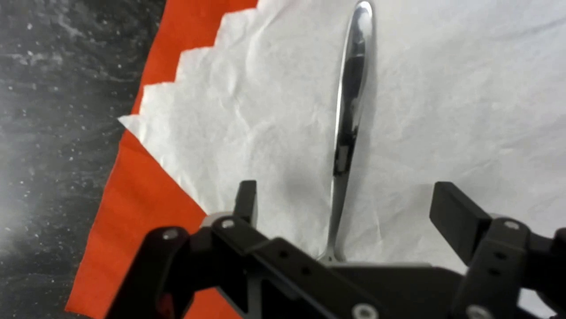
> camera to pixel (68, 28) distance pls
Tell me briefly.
15.1 centimetres.
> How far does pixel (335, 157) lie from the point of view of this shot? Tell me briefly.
Looks like 16.5 centimetres.
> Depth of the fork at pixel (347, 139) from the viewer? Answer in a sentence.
The camera is 16.1 centimetres from the fork at pixel (347, 139).
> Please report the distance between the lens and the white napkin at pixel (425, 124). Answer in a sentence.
It's 15.7 centimetres away.
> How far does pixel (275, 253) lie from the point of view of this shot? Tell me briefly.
Roughly 9.2 centimetres.
